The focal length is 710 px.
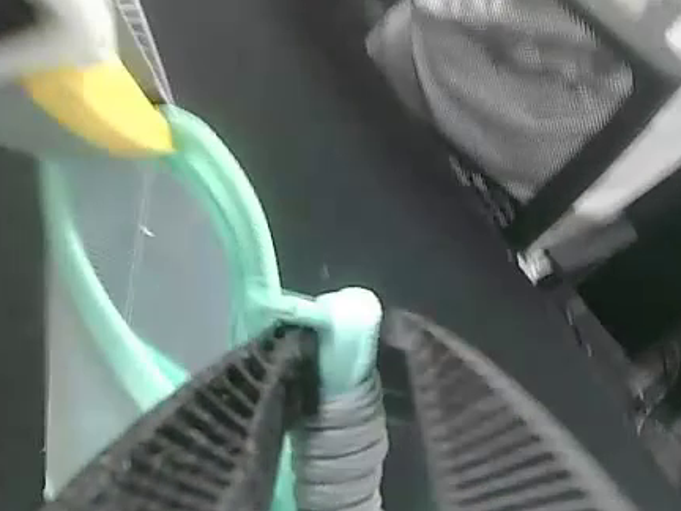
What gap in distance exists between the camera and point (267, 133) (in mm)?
525

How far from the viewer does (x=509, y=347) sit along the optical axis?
0.514 meters

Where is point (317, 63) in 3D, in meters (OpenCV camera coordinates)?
(-0.020, -0.164, 0.605)

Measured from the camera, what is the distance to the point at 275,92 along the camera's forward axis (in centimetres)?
55.8

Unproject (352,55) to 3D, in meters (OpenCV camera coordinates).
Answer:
(0.010, -0.180, 0.635)

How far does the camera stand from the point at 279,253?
46.5cm

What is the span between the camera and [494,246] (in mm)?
572

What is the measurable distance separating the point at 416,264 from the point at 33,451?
0.913ft

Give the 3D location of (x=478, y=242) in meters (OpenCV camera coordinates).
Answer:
(0.110, -0.011, 0.566)

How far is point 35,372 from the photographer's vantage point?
0.356 metres

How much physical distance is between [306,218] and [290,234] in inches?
0.82

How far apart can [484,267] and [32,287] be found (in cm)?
32.1

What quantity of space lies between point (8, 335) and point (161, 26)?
278 mm

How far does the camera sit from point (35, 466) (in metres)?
0.333

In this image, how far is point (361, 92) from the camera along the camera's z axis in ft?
2.003

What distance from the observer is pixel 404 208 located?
1.798 feet
